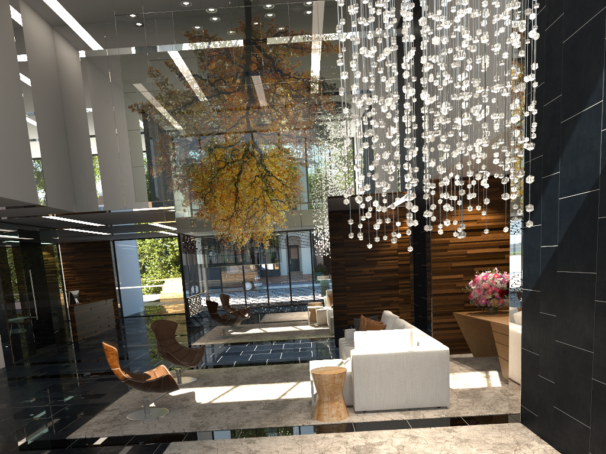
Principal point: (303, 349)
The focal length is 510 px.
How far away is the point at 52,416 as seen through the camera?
6.21m

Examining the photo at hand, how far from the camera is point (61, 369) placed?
30.3ft

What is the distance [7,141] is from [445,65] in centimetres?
670

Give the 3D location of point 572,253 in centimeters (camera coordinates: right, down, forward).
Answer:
(201, -72, 381)

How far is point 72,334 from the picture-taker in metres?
13.0

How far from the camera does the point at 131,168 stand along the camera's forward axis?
9.23 metres

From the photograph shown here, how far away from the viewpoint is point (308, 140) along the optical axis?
8262 mm

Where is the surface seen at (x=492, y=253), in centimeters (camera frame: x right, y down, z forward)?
(301, -153, 812)

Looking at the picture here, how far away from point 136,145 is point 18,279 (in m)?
4.30

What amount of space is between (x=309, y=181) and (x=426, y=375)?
14.4ft

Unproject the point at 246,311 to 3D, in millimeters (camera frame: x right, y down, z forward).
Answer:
(-1071, -725, 9672)

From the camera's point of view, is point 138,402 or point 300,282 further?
point 300,282

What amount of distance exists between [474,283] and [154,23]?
23.1ft

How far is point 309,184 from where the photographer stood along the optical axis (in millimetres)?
8375

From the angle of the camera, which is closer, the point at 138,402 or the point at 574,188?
the point at 574,188

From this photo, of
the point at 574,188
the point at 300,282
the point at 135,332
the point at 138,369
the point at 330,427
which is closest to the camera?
the point at 574,188

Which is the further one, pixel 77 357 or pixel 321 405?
pixel 77 357

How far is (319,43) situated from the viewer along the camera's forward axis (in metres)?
8.01

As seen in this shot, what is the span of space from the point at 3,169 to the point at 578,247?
23.9 feet

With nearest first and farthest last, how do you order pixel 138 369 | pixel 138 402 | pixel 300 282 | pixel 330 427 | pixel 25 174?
pixel 330 427 < pixel 138 402 < pixel 25 174 < pixel 138 369 < pixel 300 282

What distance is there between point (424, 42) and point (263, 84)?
555 cm

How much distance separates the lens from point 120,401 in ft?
22.0

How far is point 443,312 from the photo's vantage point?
8250 millimetres
